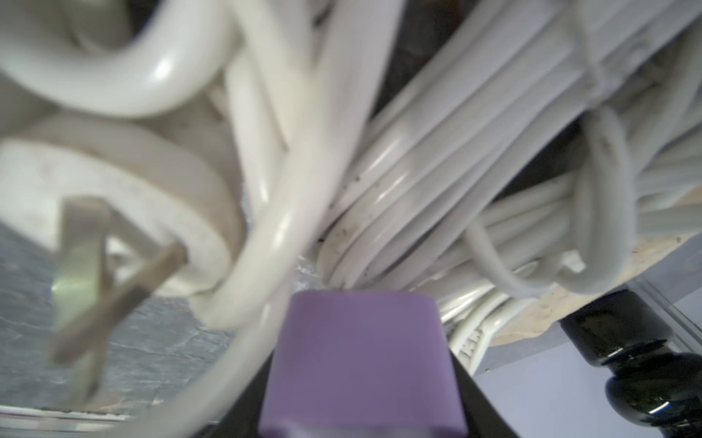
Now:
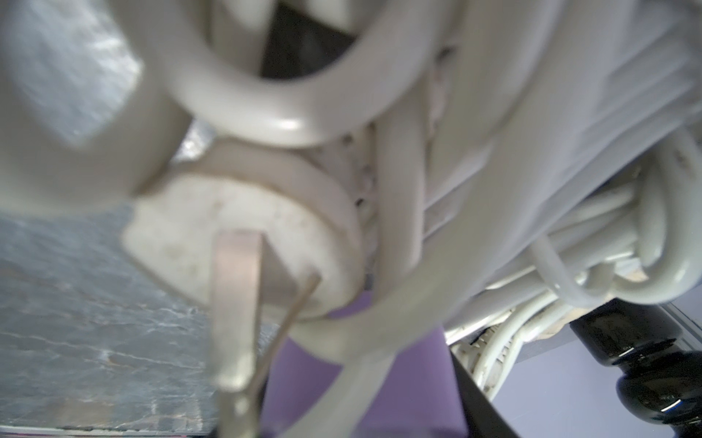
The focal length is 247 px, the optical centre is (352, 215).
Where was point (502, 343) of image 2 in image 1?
[465, 336]
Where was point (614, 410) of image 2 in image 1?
[602, 412]
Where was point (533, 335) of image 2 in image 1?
[497, 328]
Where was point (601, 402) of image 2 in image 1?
[590, 403]
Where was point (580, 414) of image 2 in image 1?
[567, 415]
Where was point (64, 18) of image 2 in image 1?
out of view
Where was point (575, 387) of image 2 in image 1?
[564, 388]
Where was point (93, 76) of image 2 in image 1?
out of view
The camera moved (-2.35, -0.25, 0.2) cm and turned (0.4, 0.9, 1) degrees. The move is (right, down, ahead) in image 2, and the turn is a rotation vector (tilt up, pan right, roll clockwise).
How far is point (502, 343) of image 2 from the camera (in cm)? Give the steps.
In image 1: (465, 336)
Lens distortion: small, but non-square pixels can throw off triangulation
Estimated depth: about 13.8 cm
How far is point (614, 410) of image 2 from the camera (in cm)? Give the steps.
In image 1: (602, 412)
Lens distortion: small, but non-square pixels can throw off triangulation
Estimated depth: about 41.9 cm
